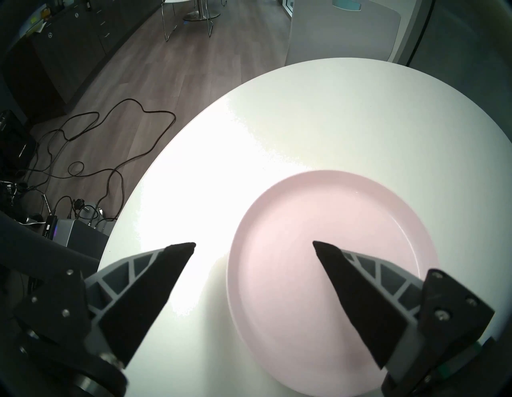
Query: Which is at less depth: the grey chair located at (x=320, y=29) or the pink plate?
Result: the pink plate
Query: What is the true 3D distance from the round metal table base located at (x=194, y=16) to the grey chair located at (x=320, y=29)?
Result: approx. 316.6 cm
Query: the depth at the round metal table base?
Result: approx. 263.3 cm
